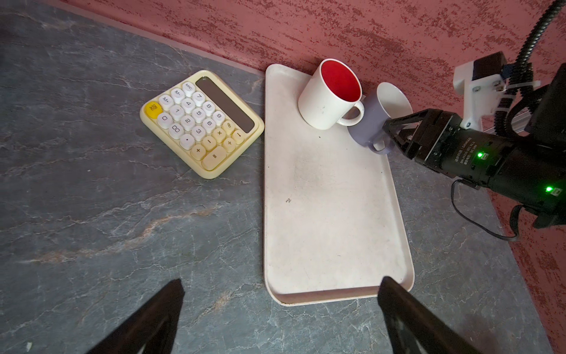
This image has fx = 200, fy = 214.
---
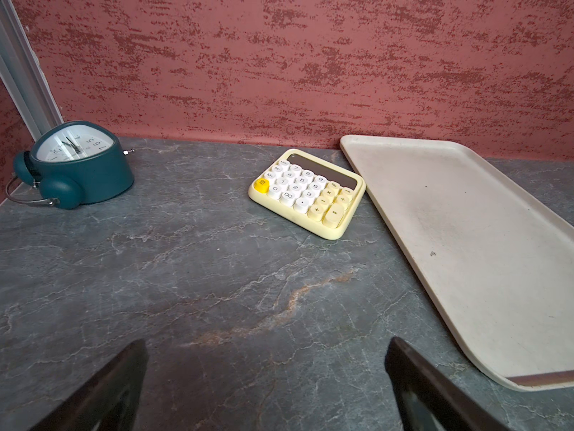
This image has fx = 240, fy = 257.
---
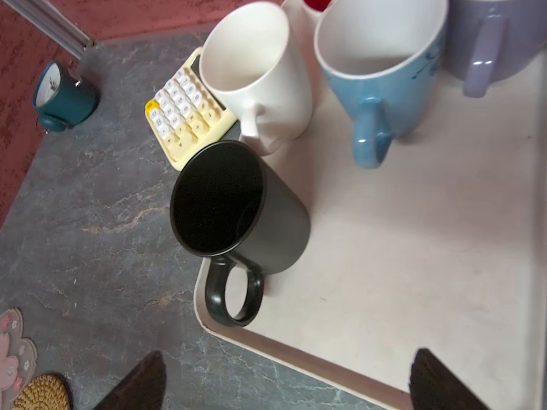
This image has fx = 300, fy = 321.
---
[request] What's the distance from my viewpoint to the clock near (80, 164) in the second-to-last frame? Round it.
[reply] about 9 inches
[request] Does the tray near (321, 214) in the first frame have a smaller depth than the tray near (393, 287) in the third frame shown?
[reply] no
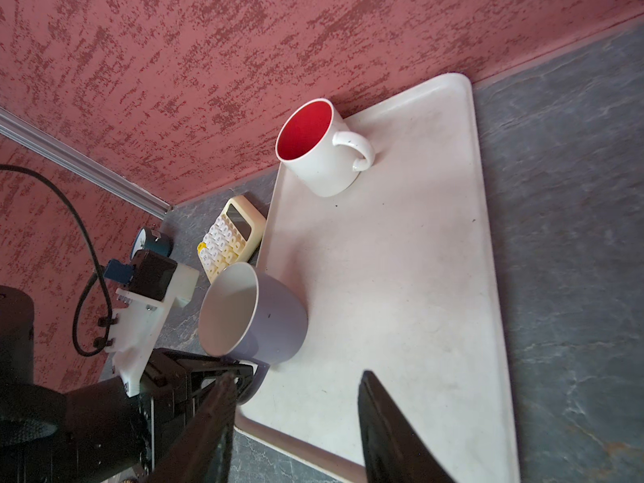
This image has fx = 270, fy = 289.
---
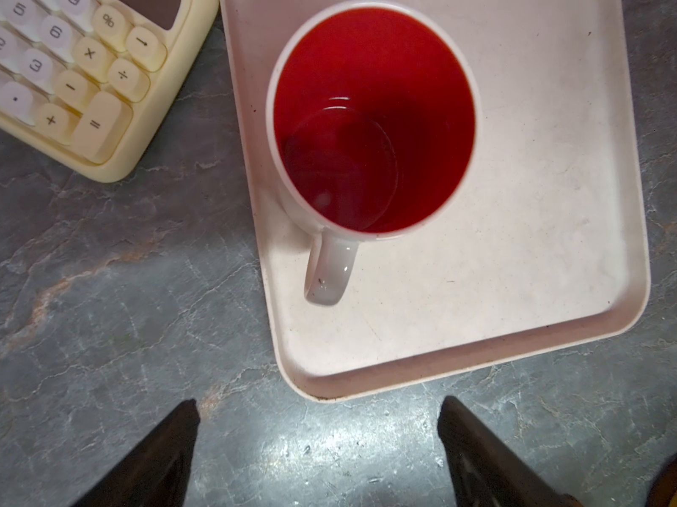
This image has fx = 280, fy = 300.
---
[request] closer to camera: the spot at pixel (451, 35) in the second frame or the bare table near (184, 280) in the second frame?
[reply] the bare table near (184, 280) in the second frame
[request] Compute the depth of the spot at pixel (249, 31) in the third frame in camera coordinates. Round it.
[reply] about 10 inches
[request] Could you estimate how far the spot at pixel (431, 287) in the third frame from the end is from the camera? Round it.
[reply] about 9 inches
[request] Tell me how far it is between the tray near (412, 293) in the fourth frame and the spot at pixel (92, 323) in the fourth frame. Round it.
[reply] about 28 inches
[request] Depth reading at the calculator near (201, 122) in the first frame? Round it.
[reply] about 11 inches
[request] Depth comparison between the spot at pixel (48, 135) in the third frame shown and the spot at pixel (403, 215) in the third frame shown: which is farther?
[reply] the spot at pixel (48, 135) in the third frame shown
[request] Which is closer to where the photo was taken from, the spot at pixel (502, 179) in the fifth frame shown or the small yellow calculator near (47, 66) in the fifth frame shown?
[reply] the small yellow calculator near (47, 66) in the fifth frame shown
